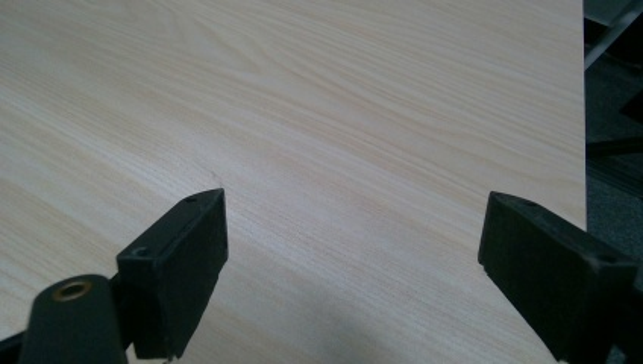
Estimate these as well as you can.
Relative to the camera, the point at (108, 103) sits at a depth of 180 mm.
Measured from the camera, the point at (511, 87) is 247 mm away.
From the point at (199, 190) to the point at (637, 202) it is 1584 mm.
